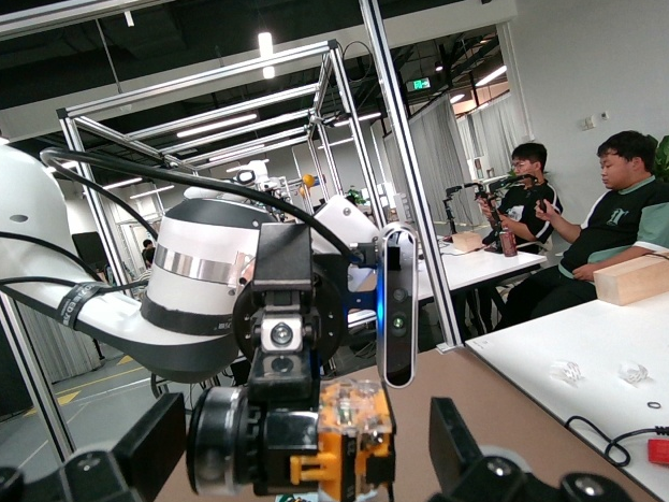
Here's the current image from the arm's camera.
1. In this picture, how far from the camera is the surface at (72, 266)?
~0.435 meters
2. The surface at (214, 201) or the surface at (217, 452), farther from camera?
The surface at (214, 201)
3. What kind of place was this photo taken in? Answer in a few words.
An indoor robotics lab or workshop
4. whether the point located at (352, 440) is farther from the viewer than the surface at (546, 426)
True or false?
False
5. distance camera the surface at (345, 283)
~0.280 meters
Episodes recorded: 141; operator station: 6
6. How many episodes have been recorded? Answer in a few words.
141 episodes
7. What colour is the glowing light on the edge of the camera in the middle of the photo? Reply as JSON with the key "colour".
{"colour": "blue"}
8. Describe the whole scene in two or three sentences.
A robot arm with a camera and gripper parts fills the foreground, with metal frames rising behind it. On the right, two people sit beside white tables, looking at things in their hands. The room has a dark ceiling with strip lights, and pale curtains hang in the background.
